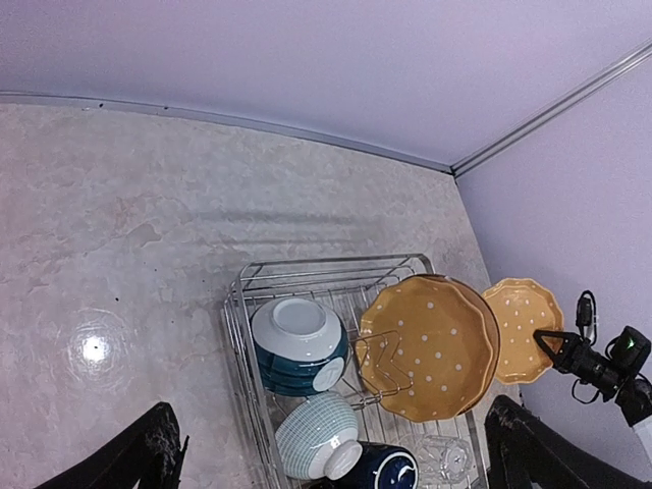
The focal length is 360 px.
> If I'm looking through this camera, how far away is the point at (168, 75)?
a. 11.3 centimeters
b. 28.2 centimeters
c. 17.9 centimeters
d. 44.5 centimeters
d.
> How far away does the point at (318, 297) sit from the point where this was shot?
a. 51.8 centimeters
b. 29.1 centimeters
a.
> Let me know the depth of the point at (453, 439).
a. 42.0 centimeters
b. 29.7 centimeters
a.
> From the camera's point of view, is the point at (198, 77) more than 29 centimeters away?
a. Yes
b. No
a.
